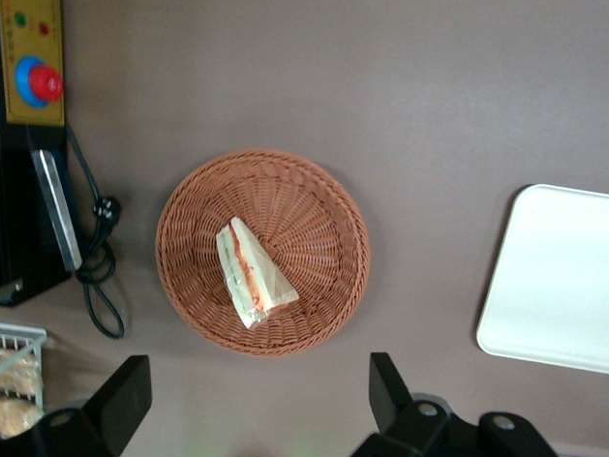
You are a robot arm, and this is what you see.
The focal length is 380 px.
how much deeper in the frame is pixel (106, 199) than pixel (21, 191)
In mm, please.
~77 mm
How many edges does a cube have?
A cube has 12 edges.
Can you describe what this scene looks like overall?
A robot's wrist or gripper camera looks down on a plain grey-beige surface with a round wicker basket holding a wrapped sandwich near the middle. A white tray lies to the right, and a black and yellow device with a red button and a coiled black cable is on the left. Part of a white plastic basket with packaged items shows at the lower left, and dark gripper parts show along the bottom edge.
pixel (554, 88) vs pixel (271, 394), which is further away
Pixel (271, 394)
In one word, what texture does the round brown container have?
Woven
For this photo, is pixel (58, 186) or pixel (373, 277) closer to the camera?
Pixel (58, 186)
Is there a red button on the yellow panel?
Yes, there is one.
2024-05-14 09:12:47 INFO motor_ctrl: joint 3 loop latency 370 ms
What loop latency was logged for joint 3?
The logged loop latency for joint 3 was 370 ms.
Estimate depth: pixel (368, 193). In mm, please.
~537 mm
